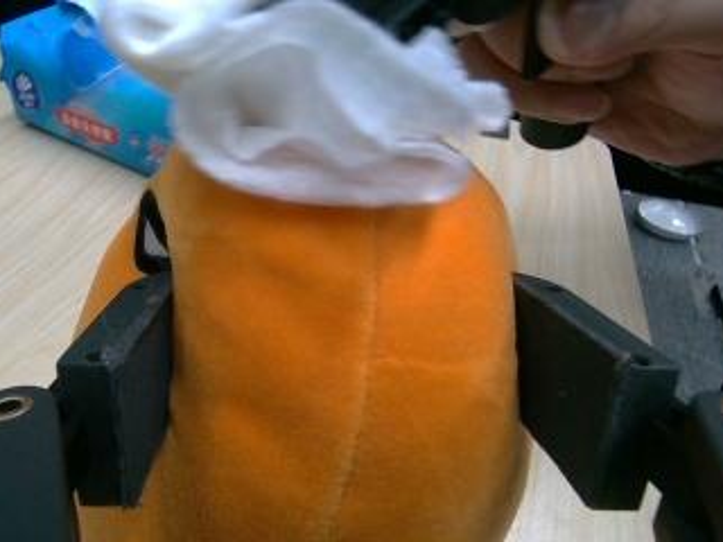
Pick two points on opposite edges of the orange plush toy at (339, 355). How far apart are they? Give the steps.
Real size ≈ 5.7 cm
Opposite edges: (174, 320), (516, 393)
Size in pixels = √((516 - 174)² + (393 - 320)²) = 350 px
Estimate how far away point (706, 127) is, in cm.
16.2
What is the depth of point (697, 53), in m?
0.13
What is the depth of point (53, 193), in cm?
30.1
